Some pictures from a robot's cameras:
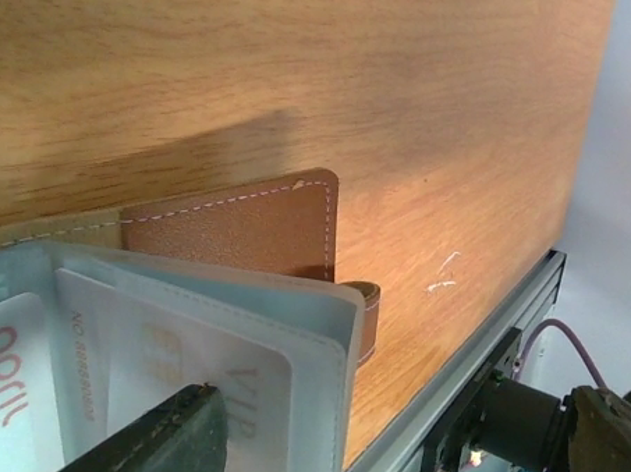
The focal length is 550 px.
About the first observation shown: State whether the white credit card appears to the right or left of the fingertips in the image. left
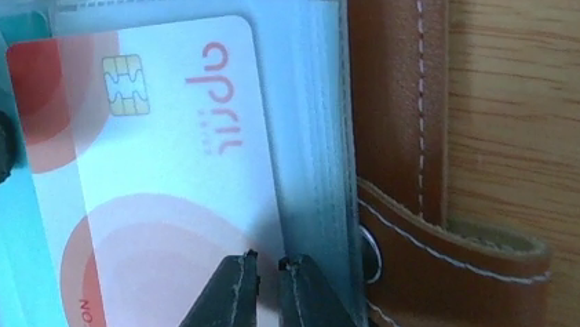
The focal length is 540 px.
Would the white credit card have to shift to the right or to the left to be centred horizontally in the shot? right
